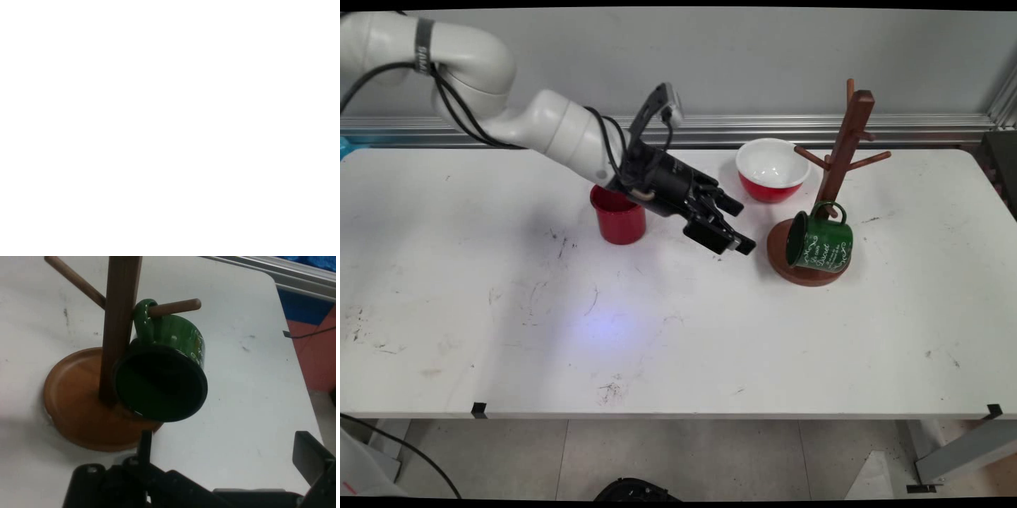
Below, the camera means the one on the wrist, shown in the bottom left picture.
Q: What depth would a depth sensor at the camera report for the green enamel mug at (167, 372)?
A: 35.2 centimetres
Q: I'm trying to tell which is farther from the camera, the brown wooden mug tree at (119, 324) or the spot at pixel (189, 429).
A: the spot at pixel (189, 429)
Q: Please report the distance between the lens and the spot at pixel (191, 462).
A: 36.6 centimetres
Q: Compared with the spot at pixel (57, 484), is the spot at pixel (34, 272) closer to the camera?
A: no
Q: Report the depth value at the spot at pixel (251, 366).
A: 49.9 centimetres
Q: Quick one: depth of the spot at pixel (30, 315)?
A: 46.3 centimetres
